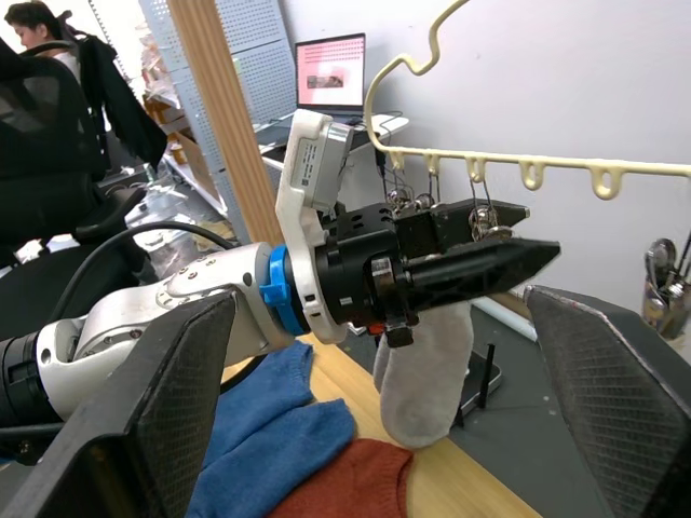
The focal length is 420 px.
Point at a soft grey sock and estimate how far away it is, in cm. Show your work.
Location: (418, 377)
Endpoints: (376, 361), (463, 380)
Size in pixels = sqrt((463 - 376)^2 + (380 - 361)^2) = 89 px
Physical size ≈ 7.2 cm
Distance from the camera = focal length * physical size / size in pixels = 420 * 7.2 / 89 = 34.0 cm
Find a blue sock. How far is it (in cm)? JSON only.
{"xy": [255, 475], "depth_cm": 35.5}
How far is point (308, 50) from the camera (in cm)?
148.6
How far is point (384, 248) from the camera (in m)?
0.20
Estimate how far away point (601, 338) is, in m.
0.08
